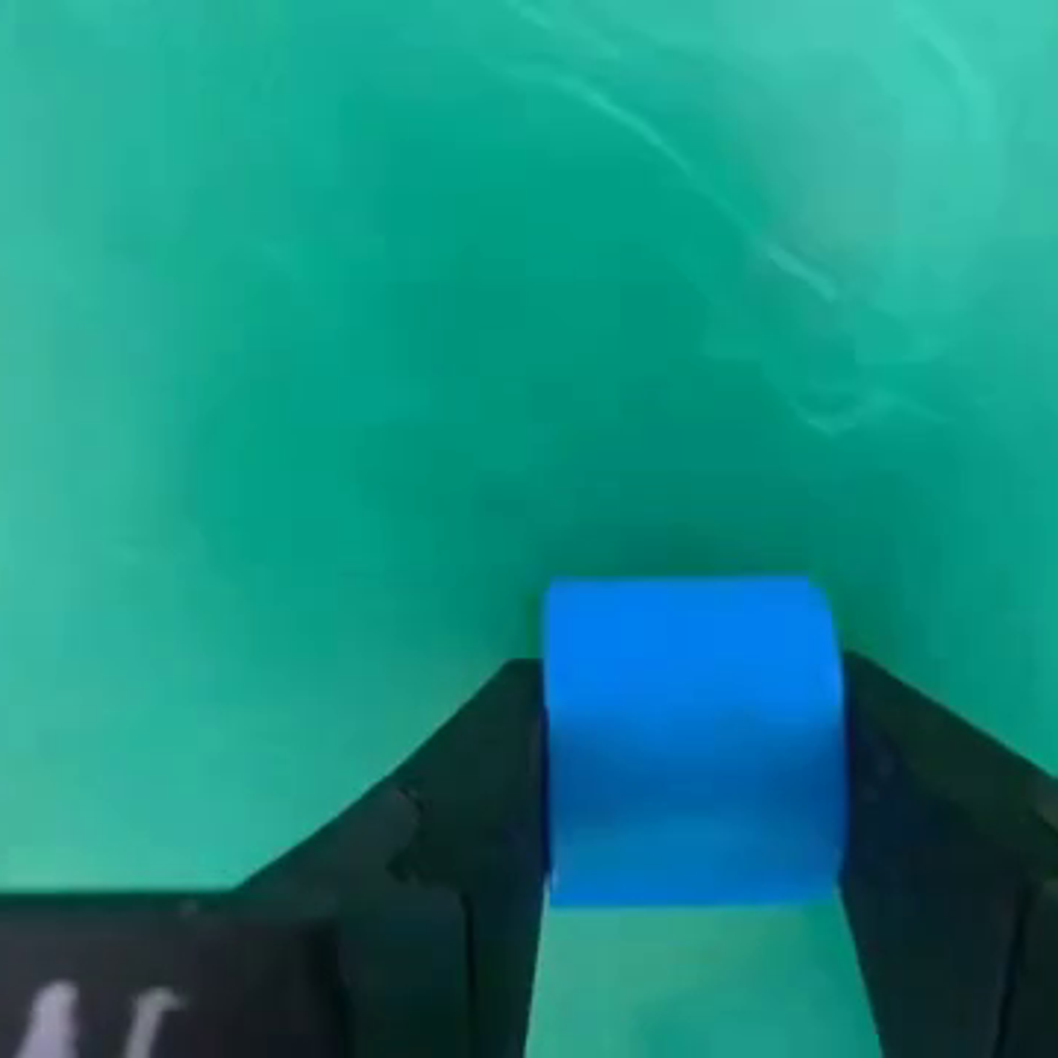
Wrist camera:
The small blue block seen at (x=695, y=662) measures 3 centimeters across.
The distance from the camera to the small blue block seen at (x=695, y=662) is 9 centimeters.
